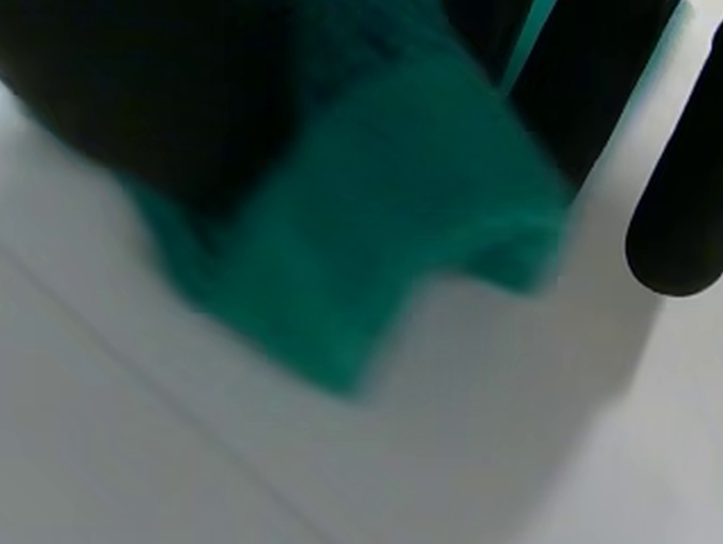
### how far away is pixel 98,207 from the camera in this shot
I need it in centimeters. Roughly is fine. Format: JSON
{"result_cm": 12}

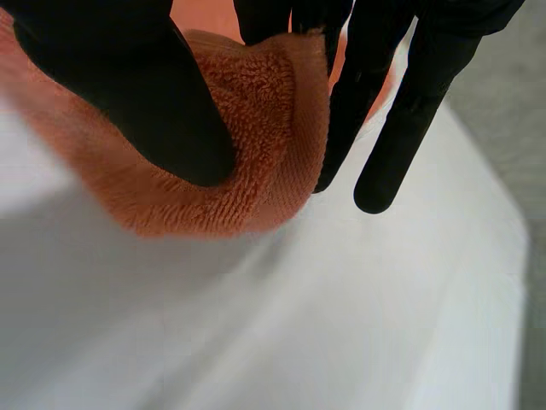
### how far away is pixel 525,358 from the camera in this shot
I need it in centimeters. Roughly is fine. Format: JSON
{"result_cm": 38}

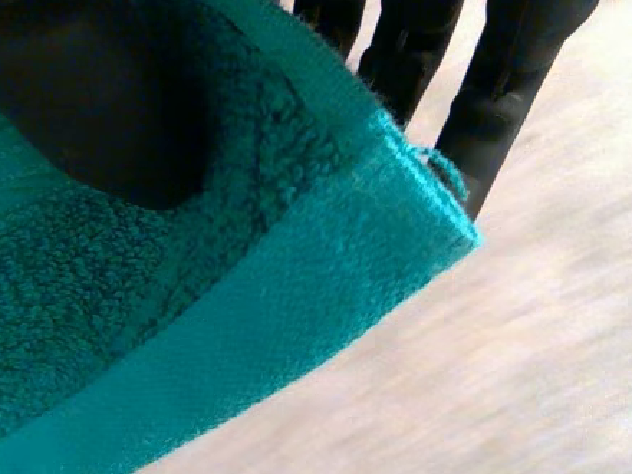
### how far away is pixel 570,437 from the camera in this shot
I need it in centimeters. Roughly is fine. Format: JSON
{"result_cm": 53}

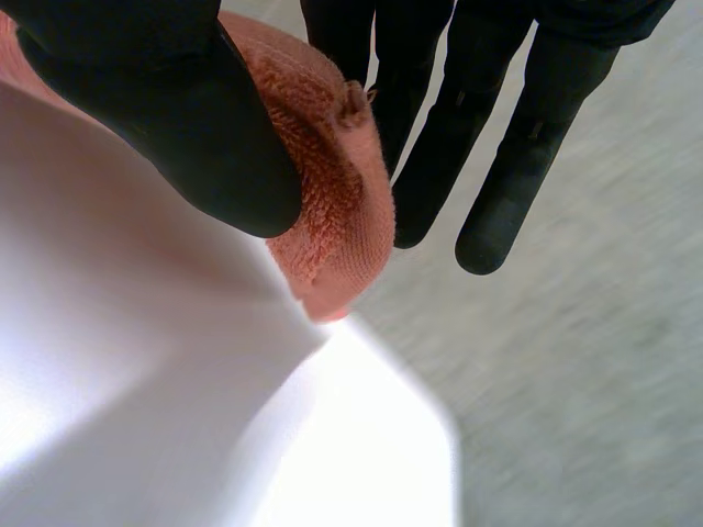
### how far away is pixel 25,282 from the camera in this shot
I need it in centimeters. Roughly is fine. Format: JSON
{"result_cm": 26}

